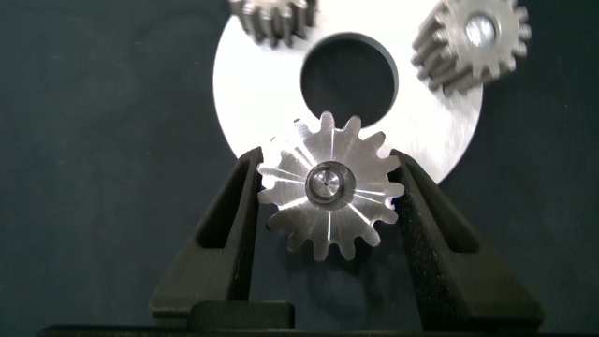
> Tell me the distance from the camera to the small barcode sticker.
small barcode sticker not found
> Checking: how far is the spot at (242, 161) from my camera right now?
10.8 centimeters
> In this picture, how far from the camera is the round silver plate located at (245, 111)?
16.2 centimeters
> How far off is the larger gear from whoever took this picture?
10.0 centimeters
